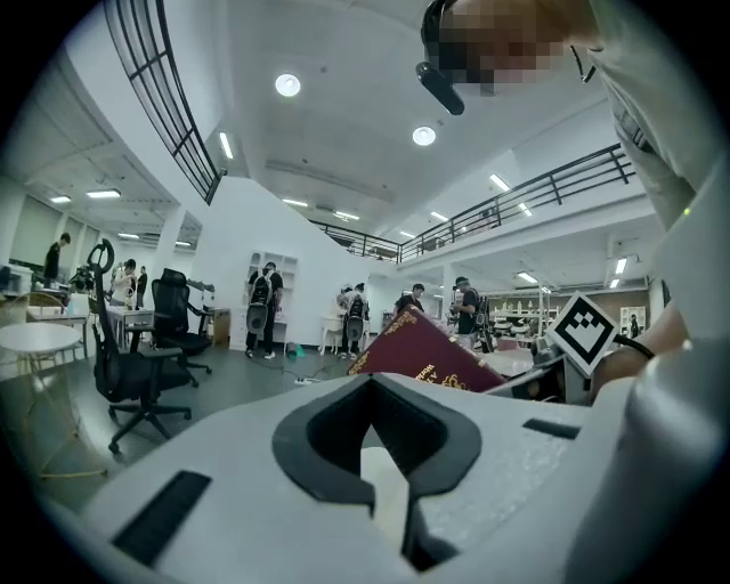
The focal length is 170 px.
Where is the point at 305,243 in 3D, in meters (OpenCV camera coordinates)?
(-1.322, -1.003, 3.549)

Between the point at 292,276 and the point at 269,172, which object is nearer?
the point at 292,276

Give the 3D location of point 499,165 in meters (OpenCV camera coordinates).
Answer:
(4.045, -3.775, 3.774)

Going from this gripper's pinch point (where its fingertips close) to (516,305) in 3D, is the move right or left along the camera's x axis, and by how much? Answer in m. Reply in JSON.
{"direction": "right", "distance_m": 2.913}

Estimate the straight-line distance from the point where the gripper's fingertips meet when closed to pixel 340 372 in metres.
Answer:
2.665

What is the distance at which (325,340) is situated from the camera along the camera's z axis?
3485 millimetres

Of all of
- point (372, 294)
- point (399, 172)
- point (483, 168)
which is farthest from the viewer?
point (372, 294)

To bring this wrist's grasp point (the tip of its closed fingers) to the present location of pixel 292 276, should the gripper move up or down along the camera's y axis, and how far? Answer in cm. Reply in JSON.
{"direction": "up", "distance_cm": 31.7}

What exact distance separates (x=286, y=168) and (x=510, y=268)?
8.074 meters

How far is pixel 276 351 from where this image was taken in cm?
287.1

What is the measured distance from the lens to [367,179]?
19.171ft

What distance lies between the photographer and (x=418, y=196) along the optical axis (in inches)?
238.83

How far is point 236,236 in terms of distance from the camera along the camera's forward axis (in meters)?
2.944

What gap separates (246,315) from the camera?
2240 millimetres

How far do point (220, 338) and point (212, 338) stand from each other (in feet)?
0.757

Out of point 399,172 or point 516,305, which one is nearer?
point 516,305

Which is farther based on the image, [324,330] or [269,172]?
[269,172]

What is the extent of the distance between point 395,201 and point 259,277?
6.421 meters

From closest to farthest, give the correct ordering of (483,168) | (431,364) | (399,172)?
(431,364)
(483,168)
(399,172)

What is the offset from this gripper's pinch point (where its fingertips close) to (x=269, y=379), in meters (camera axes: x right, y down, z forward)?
(-1.183, 1.044, 1.693)

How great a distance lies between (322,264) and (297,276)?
2.040 ft

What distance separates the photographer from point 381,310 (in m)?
7.032

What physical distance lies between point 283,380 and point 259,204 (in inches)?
139.29

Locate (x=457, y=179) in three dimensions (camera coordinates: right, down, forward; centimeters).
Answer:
(301.7, -362.3, 469.8)

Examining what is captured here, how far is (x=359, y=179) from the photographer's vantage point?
5894 mm

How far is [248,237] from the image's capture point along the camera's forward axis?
3035mm

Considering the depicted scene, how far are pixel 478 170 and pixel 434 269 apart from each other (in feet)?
11.664
